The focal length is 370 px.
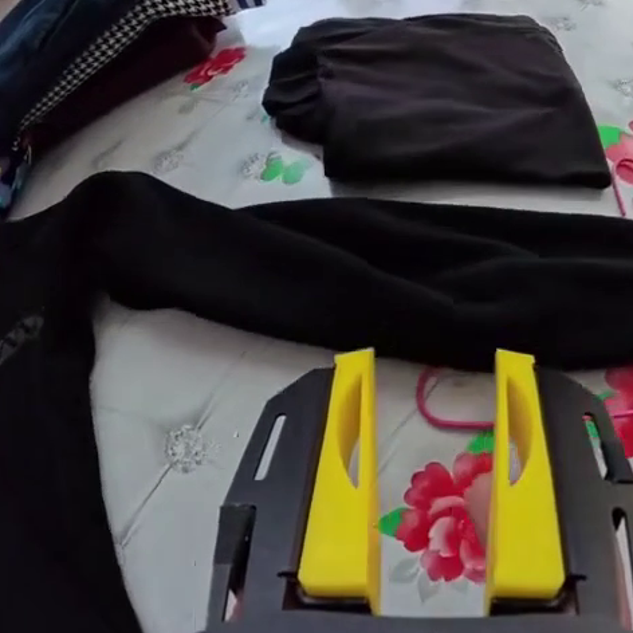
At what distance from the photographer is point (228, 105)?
0.466m

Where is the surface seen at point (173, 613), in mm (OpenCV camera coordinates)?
(-141, 245, 255)

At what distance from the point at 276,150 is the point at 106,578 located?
0.454 m

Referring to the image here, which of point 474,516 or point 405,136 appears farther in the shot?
point 405,136

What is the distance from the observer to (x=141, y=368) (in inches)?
13.63

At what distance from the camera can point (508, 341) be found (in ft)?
0.791

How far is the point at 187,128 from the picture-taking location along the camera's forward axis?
0.473m

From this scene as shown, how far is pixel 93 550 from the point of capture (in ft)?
0.912

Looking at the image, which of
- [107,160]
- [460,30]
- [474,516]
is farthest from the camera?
[107,160]

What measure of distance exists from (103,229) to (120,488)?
239mm

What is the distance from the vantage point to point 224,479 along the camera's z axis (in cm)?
28.3

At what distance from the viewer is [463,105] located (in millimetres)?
328

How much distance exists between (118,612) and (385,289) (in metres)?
0.372

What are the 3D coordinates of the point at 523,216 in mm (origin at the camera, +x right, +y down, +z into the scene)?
(167, -88, 275)

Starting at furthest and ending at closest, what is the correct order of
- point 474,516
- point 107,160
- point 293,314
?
point 107,160
point 293,314
point 474,516

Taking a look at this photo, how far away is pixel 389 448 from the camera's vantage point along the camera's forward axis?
0.846ft

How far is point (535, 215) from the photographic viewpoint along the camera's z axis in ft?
0.895

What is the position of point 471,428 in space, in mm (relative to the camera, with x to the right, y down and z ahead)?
(110, 80, 245)

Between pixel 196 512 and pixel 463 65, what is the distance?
1.687ft

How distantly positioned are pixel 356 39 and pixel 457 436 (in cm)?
45.4

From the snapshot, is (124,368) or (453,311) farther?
(124,368)

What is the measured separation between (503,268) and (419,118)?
0.569 feet

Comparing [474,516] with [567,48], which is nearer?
[474,516]
